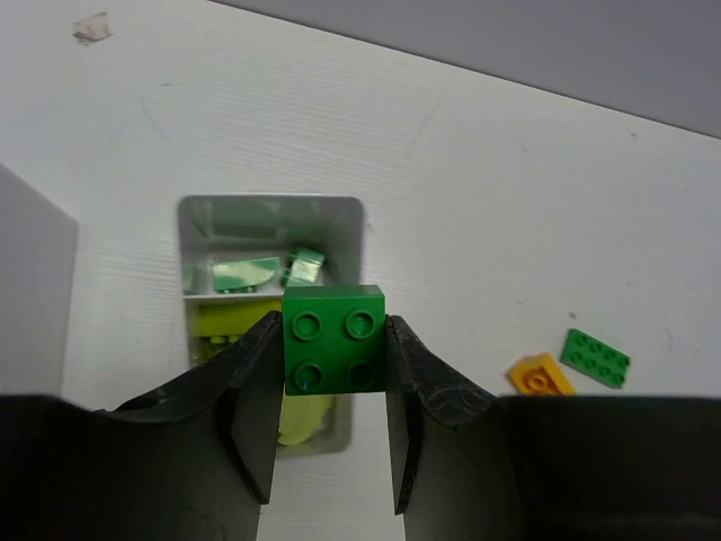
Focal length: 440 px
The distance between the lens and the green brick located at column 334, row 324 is 136 mm.
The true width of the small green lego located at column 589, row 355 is 31 mm.
